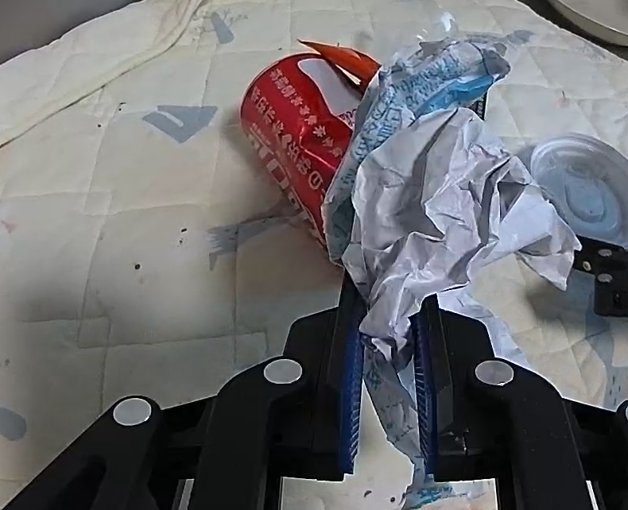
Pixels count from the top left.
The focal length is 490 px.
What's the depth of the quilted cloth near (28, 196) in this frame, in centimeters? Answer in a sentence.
The quilted cloth near (28, 196) lies at roughly 25.1 cm from the camera.
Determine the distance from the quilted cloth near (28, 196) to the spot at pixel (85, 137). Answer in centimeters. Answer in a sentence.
In the real scene, the quilted cloth near (28, 196) and the spot at pixel (85, 137) are separated by 5.6 cm, point to point.
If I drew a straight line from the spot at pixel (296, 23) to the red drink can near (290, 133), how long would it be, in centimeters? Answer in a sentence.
The vector from the spot at pixel (296, 23) to the red drink can near (290, 133) has a length of 20.3 cm.
